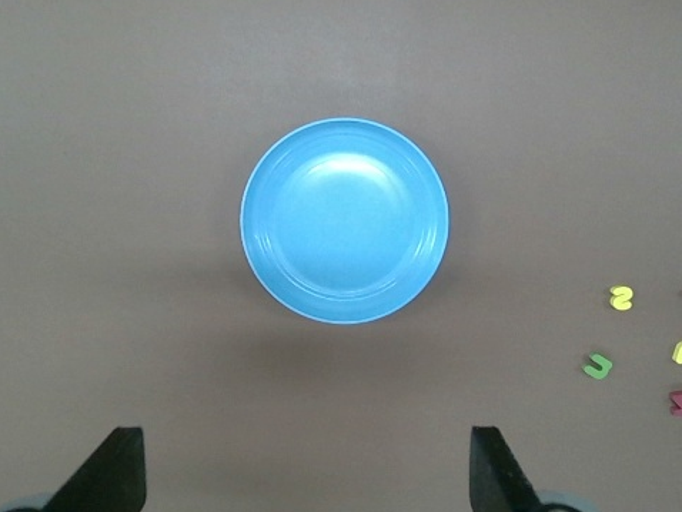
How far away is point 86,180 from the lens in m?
0.54

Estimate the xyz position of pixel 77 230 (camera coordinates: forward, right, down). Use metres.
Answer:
(0.548, -0.262, -0.026)

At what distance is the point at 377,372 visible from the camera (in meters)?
0.58

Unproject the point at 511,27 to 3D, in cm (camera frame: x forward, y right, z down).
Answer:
(51.8, 16.3, -21.9)

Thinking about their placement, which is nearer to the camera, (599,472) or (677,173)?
(677,173)

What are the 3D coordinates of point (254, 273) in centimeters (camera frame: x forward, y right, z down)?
(53.2, -8.3, 1.6)

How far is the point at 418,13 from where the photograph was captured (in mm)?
514

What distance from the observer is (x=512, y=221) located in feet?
1.81

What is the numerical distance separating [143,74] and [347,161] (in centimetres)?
21.3

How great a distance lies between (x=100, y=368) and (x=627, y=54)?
612 millimetres

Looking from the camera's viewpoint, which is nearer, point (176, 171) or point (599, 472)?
point (176, 171)

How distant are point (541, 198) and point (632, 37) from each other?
177 millimetres

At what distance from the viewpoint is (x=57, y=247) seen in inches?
21.69

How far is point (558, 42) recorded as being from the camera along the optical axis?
52.0 cm

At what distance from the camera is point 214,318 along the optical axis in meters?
0.56

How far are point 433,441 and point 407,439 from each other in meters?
0.03

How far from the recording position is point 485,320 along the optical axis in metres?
0.57

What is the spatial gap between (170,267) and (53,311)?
0.13m

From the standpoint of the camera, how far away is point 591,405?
1.924 ft

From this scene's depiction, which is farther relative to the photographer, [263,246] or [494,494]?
[263,246]

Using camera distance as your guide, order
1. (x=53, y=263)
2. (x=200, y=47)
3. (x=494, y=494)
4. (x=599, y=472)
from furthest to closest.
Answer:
1. (x=599, y=472)
2. (x=53, y=263)
3. (x=200, y=47)
4. (x=494, y=494)

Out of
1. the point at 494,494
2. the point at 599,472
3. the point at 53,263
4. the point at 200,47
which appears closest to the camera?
the point at 494,494

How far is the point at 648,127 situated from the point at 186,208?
1.521ft
